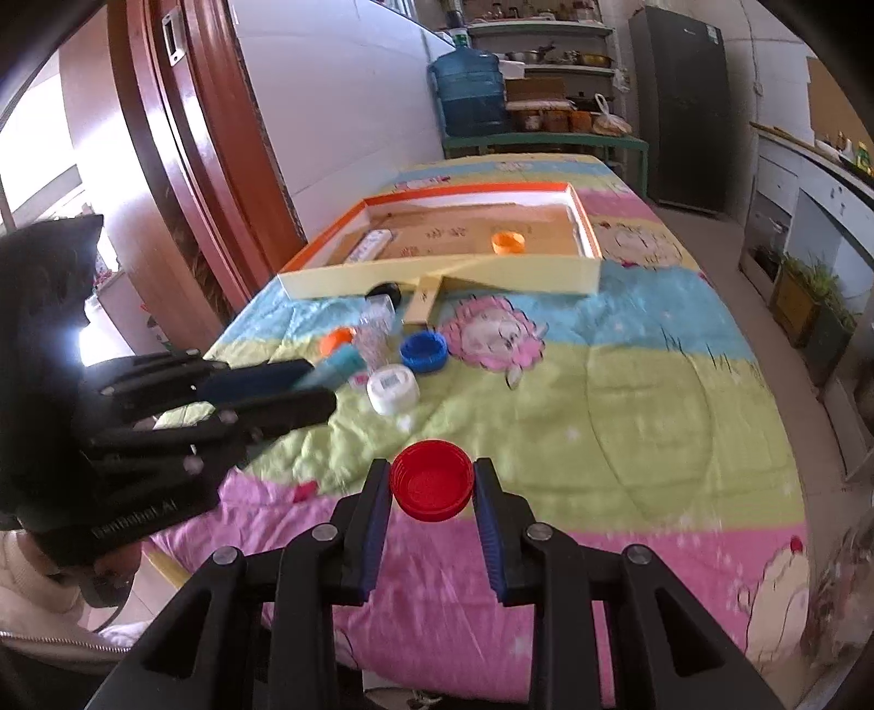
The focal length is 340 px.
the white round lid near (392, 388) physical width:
0.03 metres
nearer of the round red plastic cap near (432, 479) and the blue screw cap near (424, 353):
the round red plastic cap
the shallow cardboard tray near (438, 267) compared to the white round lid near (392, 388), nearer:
the white round lid
